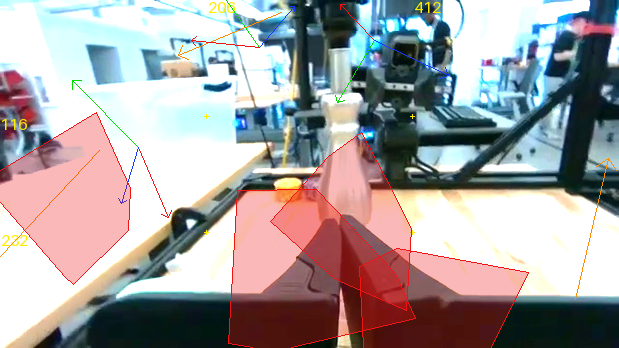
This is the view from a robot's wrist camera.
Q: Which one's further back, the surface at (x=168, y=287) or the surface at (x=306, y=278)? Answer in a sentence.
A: It would be the surface at (x=168, y=287).
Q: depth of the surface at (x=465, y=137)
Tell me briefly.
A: Around 71.6 cm.
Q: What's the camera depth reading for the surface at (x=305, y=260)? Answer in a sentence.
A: The depth is 7.2 cm.
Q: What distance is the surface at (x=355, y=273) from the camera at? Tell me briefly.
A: 7.8 cm or so.
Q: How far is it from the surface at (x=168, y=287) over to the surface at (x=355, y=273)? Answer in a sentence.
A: They're about 30.0 cm apart.
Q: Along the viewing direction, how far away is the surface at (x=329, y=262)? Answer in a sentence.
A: I'd say 7.1 cm.
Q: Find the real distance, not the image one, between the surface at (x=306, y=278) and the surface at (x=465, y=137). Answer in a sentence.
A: My estimate is 75.1 cm.
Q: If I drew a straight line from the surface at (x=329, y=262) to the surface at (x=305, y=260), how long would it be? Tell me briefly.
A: Roughly 0.6 cm.
